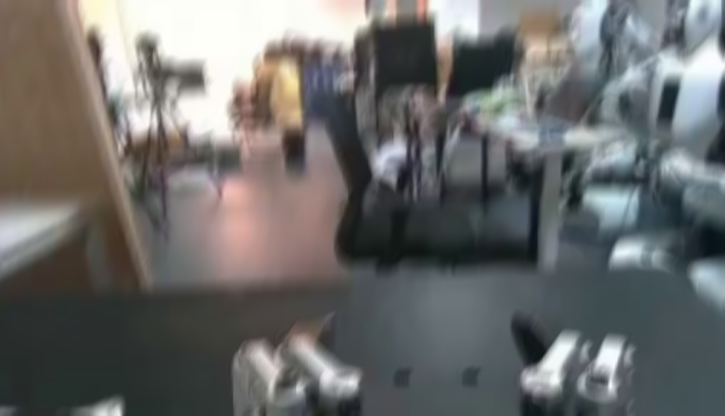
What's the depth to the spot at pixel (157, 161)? 470 centimeters.
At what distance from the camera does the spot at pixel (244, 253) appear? 305 centimeters.
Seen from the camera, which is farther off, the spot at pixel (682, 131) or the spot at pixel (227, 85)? The spot at pixel (227, 85).
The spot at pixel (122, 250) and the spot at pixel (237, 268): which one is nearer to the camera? The spot at pixel (122, 250).
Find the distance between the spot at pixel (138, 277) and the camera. 125 centimeters.
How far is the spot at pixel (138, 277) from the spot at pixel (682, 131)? 176 centimeters.
